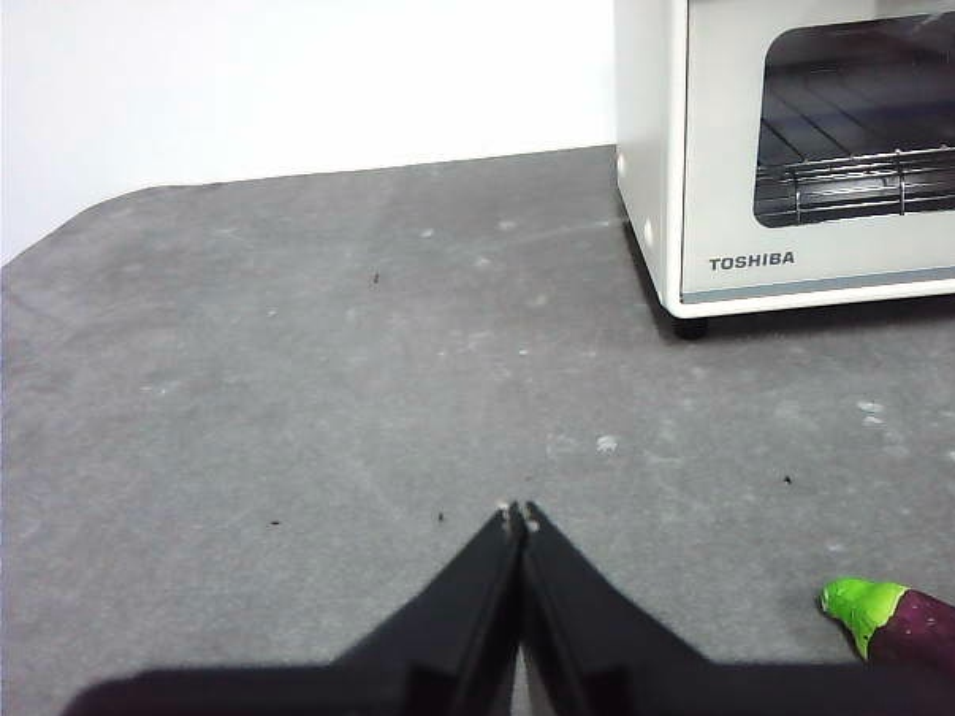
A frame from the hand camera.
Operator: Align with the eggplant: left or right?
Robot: right
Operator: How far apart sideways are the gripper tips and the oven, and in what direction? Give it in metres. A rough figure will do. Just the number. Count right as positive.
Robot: 0.13
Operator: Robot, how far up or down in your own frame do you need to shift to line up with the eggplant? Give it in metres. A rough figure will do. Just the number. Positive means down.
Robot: 0.07
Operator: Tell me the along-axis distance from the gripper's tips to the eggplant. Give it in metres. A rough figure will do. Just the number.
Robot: 0.07
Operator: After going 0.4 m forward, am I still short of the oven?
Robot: no
